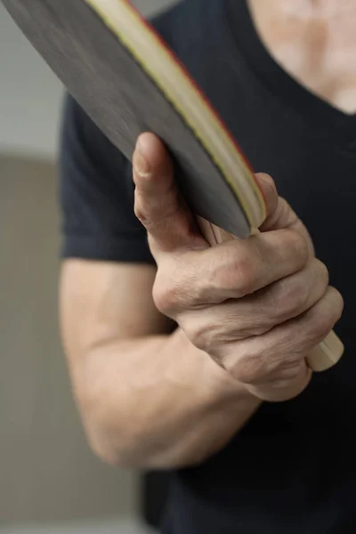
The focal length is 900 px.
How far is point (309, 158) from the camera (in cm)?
51.4
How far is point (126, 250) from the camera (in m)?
0.592
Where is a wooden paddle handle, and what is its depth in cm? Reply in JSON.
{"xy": [323, 349], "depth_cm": 43.6}
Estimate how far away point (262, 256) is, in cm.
37.7
